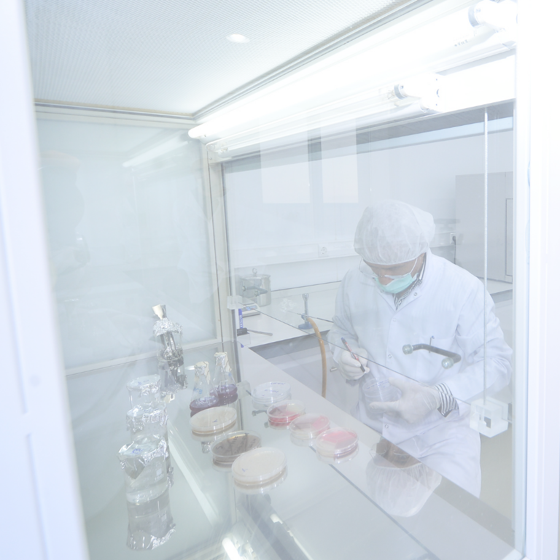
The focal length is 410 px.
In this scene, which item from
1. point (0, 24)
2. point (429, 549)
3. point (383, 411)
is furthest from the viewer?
point (383, 411)

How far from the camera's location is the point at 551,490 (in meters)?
0.78

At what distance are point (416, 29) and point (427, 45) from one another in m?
0.06

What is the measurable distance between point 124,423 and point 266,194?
0.89 metres

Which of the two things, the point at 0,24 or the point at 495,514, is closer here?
the point at 0,24

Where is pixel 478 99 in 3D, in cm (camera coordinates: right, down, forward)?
(35, -32, 72)

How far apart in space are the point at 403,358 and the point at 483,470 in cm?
36

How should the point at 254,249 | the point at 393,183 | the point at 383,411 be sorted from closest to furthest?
the point at 393,183 < the point at 383,411 < the point at 254,249

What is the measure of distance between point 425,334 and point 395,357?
0.14m

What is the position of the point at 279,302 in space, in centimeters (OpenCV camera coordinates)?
(0, 8, 152)

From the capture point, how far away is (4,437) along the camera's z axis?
0.99 feet

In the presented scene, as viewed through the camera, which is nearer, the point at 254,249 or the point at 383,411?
the point at 383,411

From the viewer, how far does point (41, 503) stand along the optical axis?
322 mm

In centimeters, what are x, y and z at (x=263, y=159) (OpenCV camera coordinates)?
(-6, -39, 131)

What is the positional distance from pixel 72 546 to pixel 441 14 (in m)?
0.92

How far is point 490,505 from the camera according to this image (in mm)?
809

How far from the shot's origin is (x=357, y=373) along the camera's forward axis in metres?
1.39

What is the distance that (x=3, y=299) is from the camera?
292mm

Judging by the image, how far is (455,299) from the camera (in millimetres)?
1010

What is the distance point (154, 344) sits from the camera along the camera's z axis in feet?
3.86

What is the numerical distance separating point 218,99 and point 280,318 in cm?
81

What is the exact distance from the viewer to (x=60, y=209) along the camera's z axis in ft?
1.86

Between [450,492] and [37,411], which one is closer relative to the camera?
[37,411]
